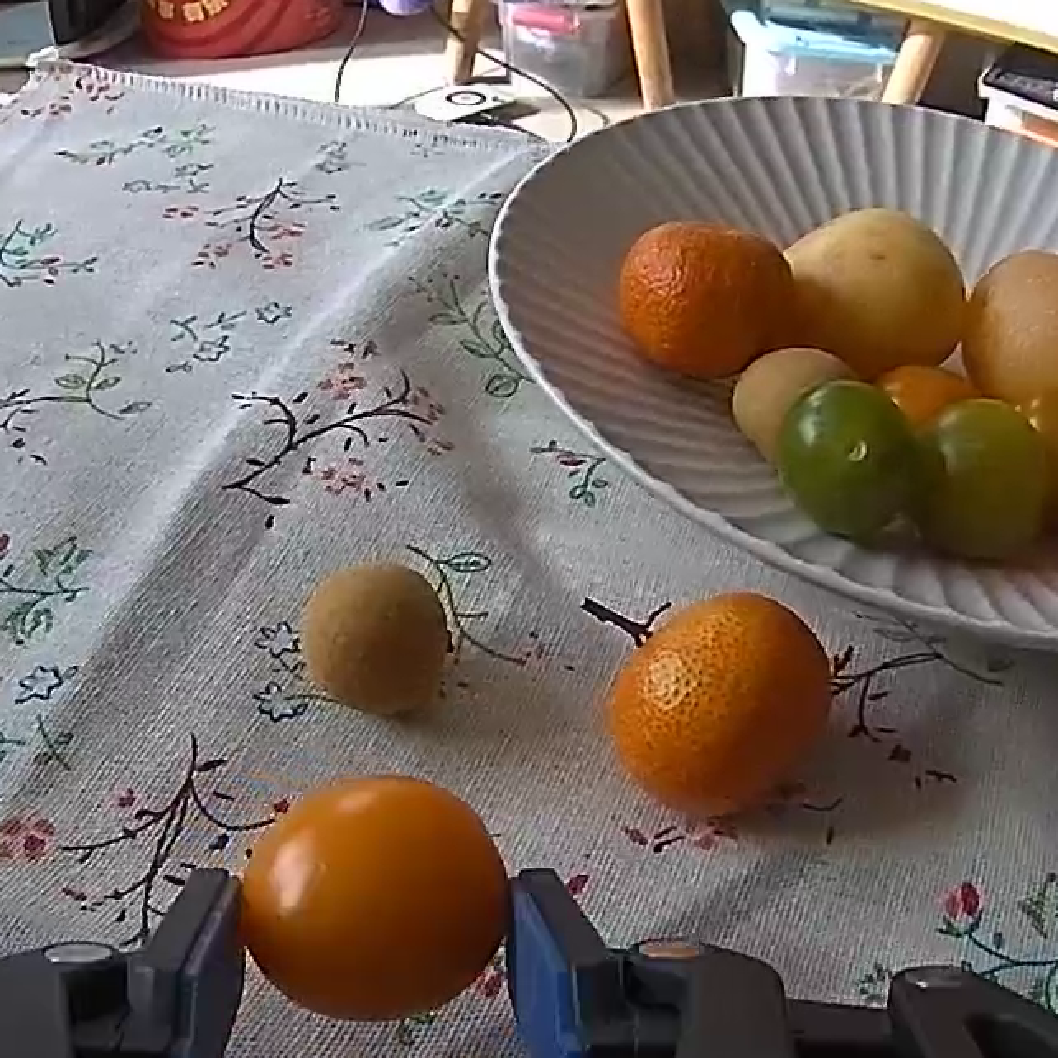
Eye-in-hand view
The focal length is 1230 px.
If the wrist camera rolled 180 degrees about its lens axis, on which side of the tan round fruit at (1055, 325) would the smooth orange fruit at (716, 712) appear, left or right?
right
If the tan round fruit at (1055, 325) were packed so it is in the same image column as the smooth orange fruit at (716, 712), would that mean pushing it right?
no
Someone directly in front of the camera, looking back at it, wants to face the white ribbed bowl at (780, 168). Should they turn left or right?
left
